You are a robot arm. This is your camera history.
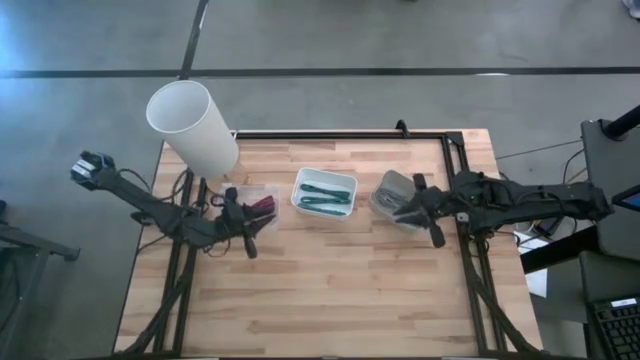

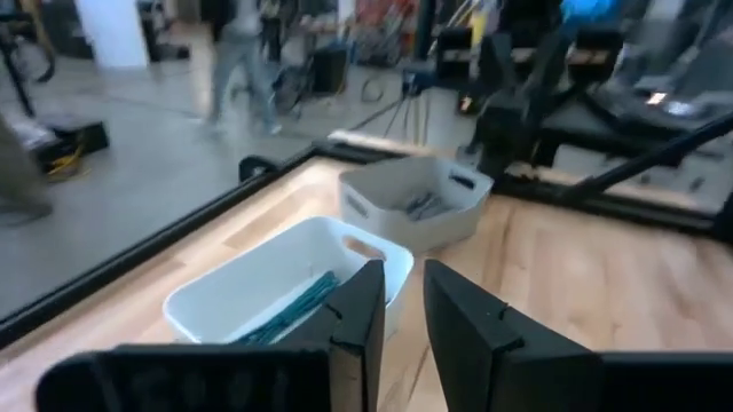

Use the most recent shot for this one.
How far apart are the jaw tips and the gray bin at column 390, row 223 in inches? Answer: around 14.1 inches
